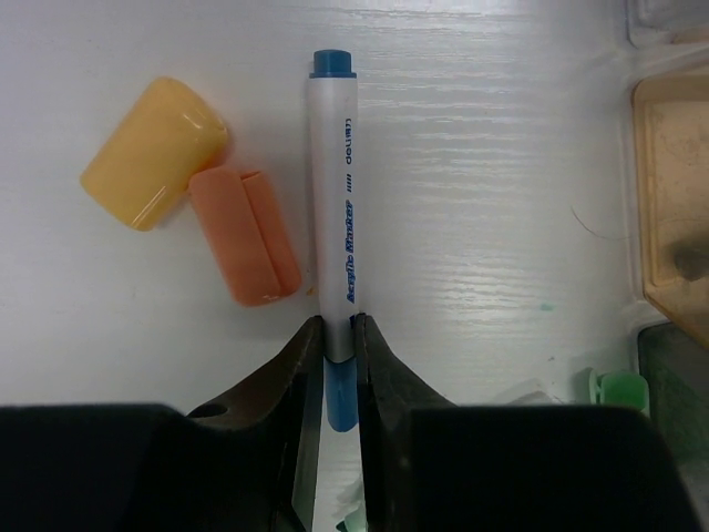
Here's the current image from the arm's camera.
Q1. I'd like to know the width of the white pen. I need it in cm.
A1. 1.2

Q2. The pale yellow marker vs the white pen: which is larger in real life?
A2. white pen

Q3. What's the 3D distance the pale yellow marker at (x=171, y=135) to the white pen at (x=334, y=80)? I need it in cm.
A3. 4.6

